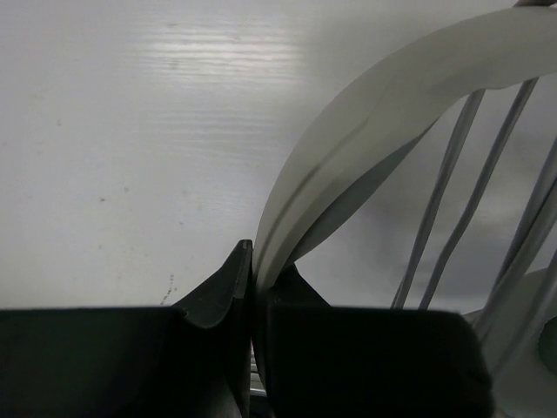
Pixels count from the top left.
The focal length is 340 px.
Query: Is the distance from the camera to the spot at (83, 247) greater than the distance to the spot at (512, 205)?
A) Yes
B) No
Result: A) Yes
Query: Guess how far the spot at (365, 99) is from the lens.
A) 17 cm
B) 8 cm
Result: B) 8 cm
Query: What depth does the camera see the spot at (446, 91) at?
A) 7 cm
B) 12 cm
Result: A) 7 cm
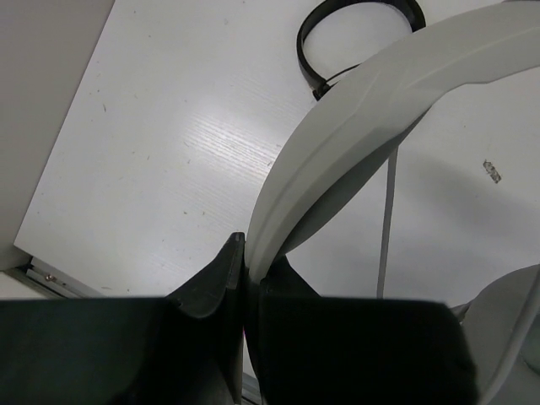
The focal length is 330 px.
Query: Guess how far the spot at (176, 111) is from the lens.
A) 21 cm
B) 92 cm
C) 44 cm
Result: C) 44 cm
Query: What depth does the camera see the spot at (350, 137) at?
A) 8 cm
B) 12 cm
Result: A) 8 cm
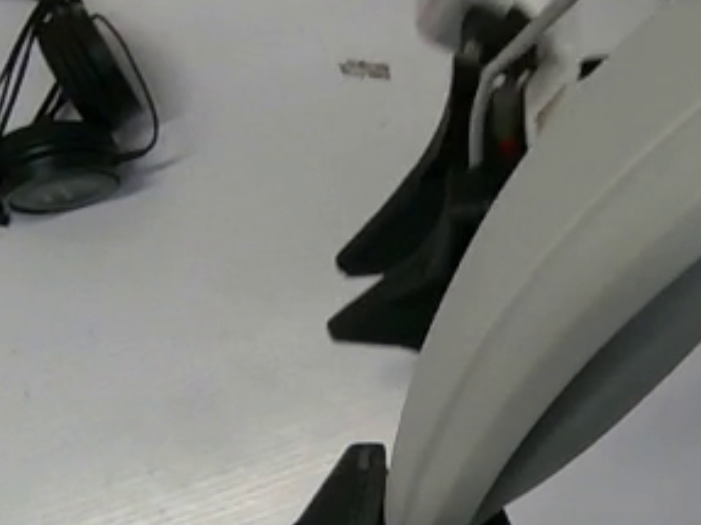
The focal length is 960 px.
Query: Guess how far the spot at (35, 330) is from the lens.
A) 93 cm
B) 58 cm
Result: B) 58 cm
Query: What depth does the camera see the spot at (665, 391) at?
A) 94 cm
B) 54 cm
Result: B) 54 cm
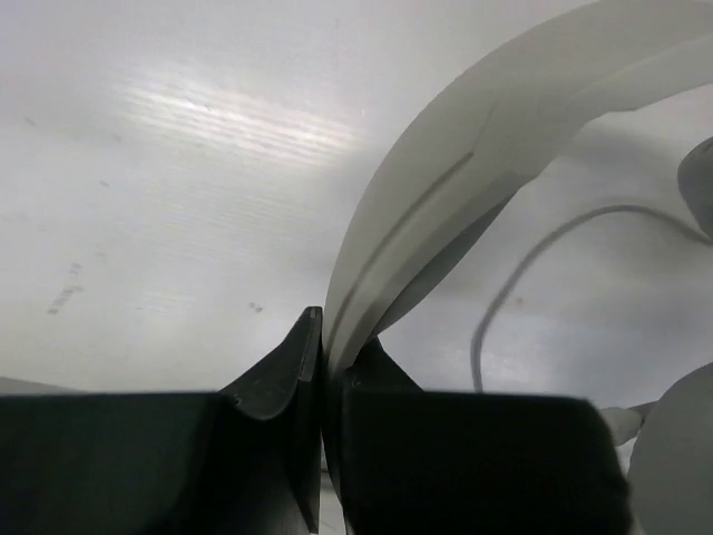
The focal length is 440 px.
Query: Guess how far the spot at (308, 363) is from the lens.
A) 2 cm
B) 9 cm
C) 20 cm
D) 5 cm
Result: B) 9 cm
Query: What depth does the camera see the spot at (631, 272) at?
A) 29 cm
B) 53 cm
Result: A) 29 cm
